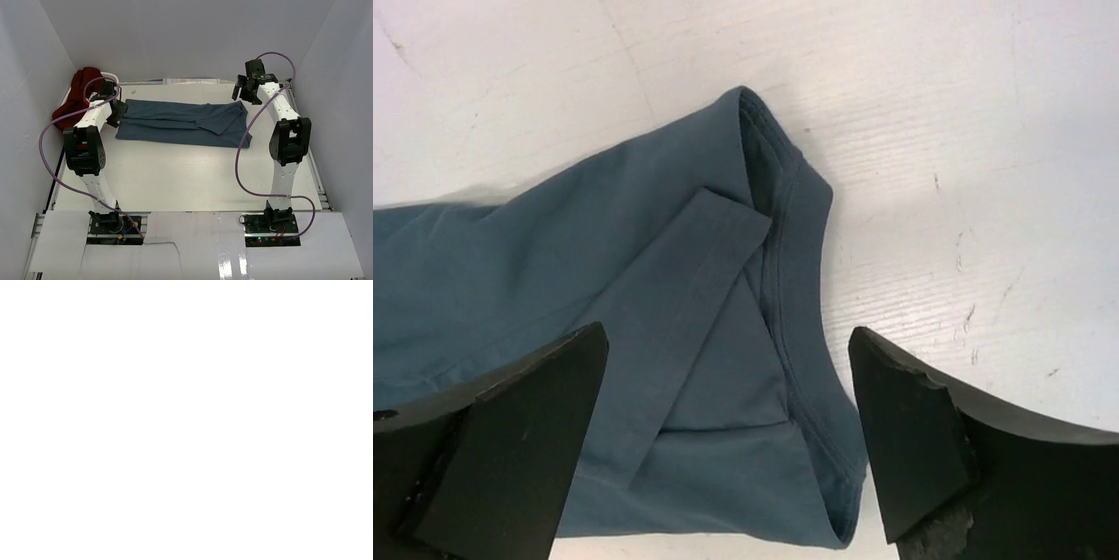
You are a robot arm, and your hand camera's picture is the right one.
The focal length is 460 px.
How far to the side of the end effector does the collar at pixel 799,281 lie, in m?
right: 0.036
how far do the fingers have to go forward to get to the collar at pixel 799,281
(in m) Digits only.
0.086
